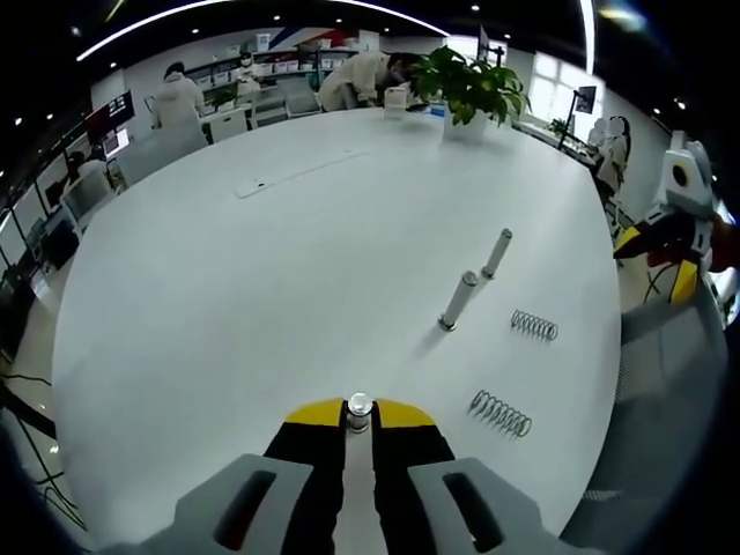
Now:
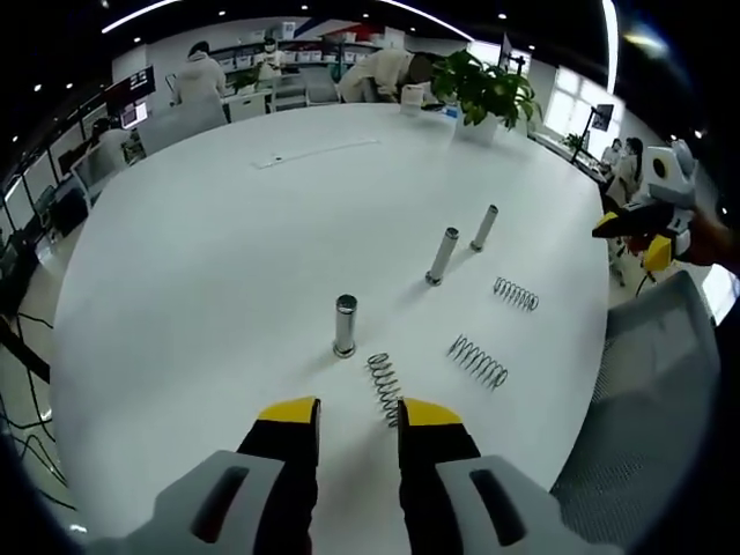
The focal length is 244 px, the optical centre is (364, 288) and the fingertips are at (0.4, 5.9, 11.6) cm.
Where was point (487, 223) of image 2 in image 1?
[499, 249]
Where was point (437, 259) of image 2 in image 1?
[452, 305]
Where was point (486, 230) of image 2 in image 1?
[498, 256]
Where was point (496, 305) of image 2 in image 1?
[514, 343]
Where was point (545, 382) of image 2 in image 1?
[566, 418]
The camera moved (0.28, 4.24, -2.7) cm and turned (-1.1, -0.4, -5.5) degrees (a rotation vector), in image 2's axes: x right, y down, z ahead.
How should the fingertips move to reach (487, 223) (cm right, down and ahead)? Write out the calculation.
Match in image 1: (499, 249)
Lens distortion: too large to triangulate
Depth ~ 23.4 cm
Right of the camera ~ 13.4 cm
Down from the camera ~ -7.0 cm
From the fingertips = (right, down, depth) - fingertips = (13.4, -7.0, 23.4) - (0.4, 5.9, 11.6) = (13.0, -12.9, 11.8) cm
Between the fingers? no
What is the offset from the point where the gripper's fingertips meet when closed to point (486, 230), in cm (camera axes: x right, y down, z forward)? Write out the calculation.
Match in image 1: (498, 256)
Lens distortion: too large to triangulate
Depth ~ 24.1 cm
Right of the camera ~ 13.5 cm
Down from the camera ~ -6.4 cm
From the fingertips = (right, down, depth) - fingertips = (13.5, -6.4, 24.1) - (0.4, 5.9, 11.6) = (13.1, -12.3, 12.5) cm
Between the fingers? no
